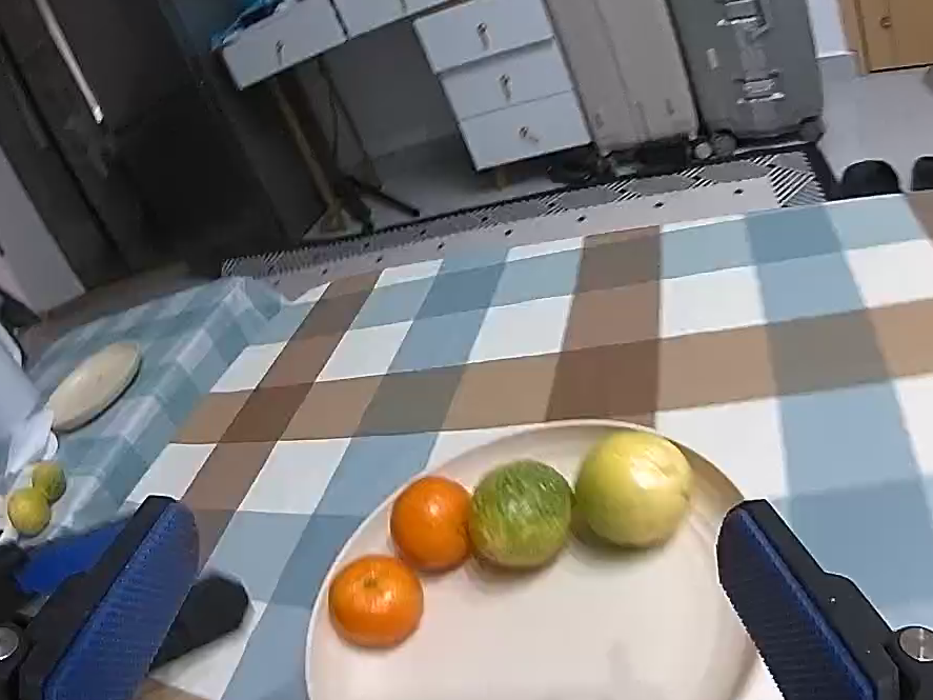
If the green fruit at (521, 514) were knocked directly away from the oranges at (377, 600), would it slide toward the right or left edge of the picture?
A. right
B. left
A.
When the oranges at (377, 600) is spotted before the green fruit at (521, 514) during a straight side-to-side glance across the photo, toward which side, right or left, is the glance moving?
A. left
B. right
B.
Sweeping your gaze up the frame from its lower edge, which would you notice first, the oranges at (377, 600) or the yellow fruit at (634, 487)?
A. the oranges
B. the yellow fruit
A.
